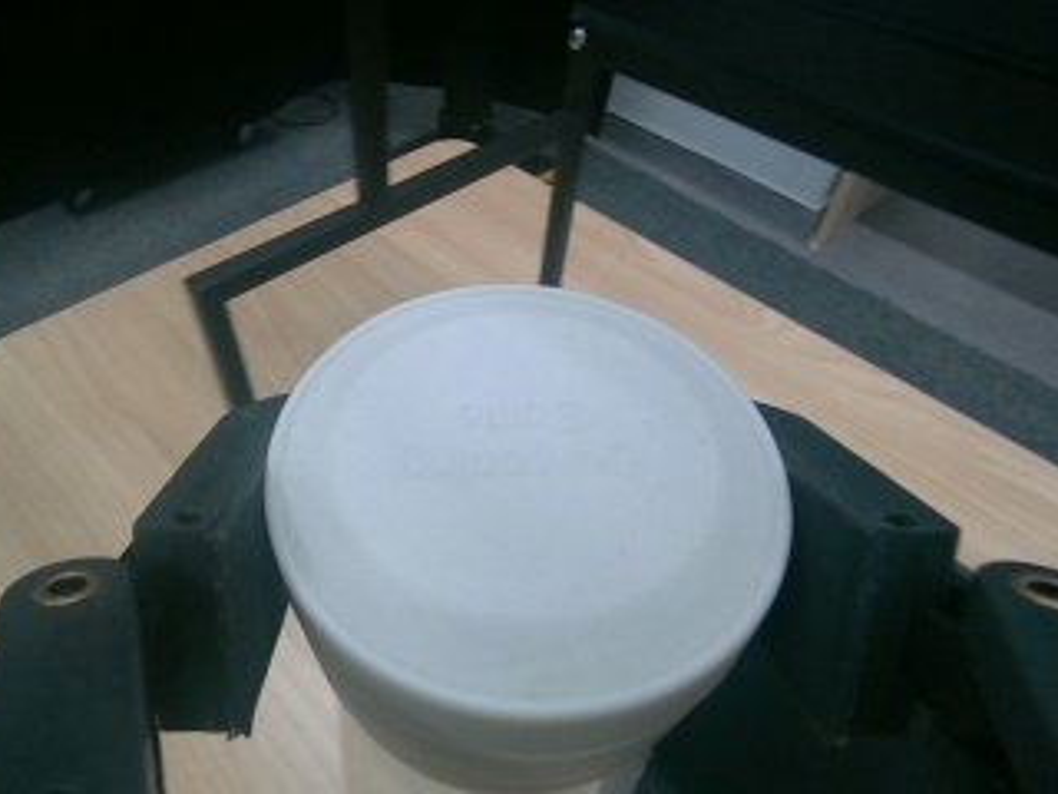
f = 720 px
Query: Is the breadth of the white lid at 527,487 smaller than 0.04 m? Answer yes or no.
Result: no
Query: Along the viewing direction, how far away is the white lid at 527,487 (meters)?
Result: Maybe 0.082 m.
